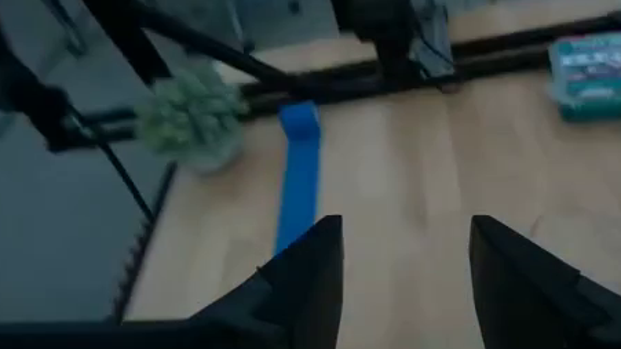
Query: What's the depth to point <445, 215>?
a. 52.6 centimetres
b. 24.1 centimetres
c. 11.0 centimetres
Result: a. 52.6 centimetres
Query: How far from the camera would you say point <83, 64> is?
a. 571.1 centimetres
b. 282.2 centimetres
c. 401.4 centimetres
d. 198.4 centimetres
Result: b. 282.2 centimetres
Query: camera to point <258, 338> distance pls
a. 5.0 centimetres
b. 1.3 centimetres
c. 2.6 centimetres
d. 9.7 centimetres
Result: a. 5.0 centimetres
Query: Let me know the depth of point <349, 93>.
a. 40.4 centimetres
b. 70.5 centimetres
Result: b. 70.5 centimetres
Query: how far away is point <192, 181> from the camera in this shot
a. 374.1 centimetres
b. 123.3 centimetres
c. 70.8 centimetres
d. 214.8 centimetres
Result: c. 70.8 centimetres
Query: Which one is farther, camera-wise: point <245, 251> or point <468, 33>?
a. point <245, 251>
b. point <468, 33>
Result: b. point <468, 33>
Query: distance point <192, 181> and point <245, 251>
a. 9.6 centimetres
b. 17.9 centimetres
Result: b. 17.9 centimetres
